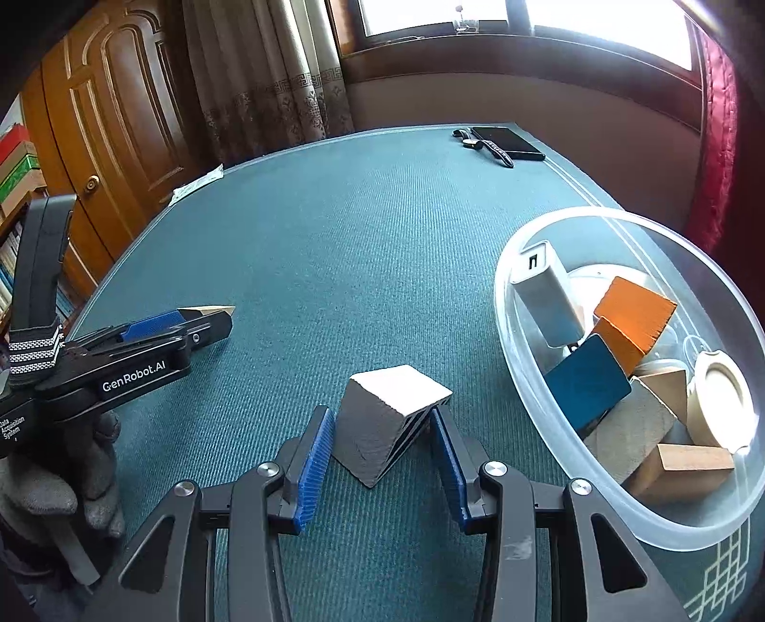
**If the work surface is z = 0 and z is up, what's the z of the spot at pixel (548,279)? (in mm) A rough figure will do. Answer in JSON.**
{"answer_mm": 49}

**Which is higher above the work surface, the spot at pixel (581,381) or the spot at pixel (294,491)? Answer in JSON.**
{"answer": "spot at pixel (294,491)"}

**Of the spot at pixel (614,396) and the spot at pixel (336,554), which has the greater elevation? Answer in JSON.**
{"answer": "spot at pixel (614,396)"}

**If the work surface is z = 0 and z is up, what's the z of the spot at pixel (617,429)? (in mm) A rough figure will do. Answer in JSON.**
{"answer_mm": 18}

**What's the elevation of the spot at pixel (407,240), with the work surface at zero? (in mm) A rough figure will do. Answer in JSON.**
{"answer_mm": 0}

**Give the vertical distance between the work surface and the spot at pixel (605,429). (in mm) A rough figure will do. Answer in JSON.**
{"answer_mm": 15}

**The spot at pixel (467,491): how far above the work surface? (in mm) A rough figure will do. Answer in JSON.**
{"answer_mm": 45}

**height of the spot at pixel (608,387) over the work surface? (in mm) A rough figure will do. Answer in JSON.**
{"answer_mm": 30}

